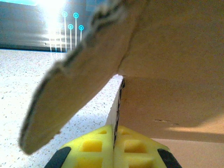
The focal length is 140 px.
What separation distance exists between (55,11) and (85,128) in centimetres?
40.0

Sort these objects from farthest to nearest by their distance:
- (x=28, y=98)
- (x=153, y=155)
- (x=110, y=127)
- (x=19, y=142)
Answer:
(x=28, y=98)
(x=19, y=142)
(x=110, y=127)
(x=153, y=155)

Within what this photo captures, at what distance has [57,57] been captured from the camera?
0.457 metres

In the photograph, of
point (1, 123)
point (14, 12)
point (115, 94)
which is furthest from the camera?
point (14, 12)

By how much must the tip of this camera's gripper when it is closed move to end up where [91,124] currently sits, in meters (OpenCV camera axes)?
(-0.040, 0.043, 0.164)

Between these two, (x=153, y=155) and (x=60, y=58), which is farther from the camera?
(x=60, y=58)

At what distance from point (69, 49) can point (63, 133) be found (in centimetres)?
37.1

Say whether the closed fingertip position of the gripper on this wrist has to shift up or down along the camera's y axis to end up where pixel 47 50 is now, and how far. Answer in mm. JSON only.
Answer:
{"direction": "up", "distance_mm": 159}

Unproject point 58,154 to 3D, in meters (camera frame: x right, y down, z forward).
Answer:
(-0.023, 0.031, 0.058)

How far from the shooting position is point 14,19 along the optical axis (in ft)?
1.430

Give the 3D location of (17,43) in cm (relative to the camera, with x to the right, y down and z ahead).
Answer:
(-33.4, -14.3, 47.7)

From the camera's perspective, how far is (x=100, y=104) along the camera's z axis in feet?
1.001

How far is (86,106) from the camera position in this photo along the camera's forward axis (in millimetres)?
293

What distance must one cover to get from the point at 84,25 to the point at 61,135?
15.44 inches

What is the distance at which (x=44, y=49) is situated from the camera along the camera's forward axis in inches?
19.89

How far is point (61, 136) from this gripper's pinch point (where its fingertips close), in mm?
170

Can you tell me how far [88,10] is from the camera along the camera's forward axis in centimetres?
46.3

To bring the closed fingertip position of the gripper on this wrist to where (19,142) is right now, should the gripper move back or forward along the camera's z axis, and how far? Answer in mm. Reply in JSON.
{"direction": "forward", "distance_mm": 116}

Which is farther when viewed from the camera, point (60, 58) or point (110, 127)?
point (60, 58)

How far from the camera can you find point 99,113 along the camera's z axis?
11.08 inches

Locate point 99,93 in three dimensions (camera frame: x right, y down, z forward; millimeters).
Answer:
(-30, 24, 335)

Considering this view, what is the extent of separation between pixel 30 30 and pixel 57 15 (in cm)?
10.8

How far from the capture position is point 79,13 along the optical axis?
0.463 meters

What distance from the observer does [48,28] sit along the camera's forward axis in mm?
470

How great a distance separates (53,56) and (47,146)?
32.5 centimetres

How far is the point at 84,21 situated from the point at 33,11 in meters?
0.161

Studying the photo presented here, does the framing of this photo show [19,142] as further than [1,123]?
No
